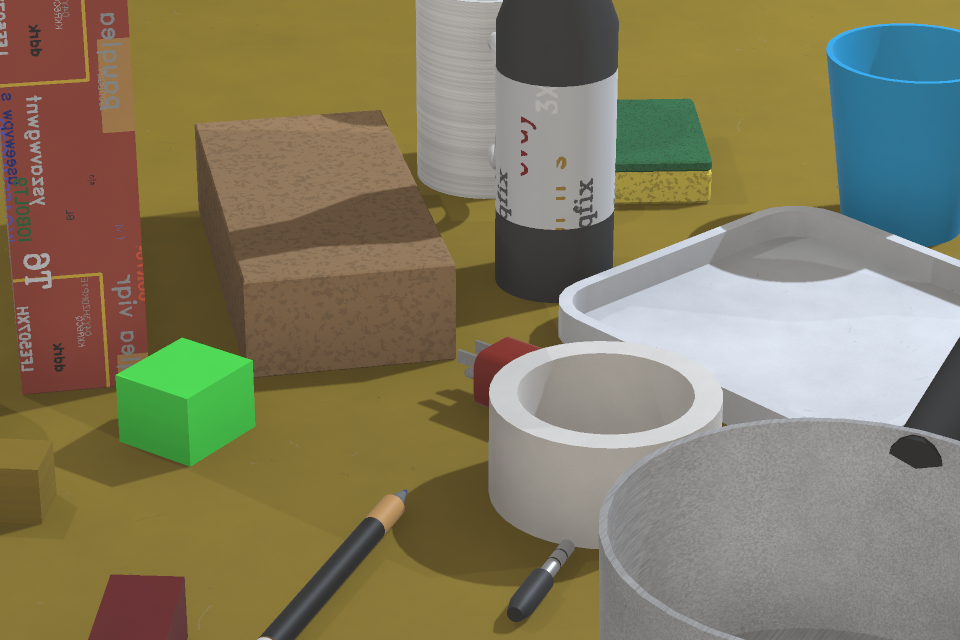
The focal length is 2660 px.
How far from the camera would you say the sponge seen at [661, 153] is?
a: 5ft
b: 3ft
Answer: a
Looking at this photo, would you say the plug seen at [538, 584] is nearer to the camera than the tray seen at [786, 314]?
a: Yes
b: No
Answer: a
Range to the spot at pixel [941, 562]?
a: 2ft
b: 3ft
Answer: b
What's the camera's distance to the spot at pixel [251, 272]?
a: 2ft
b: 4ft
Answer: b
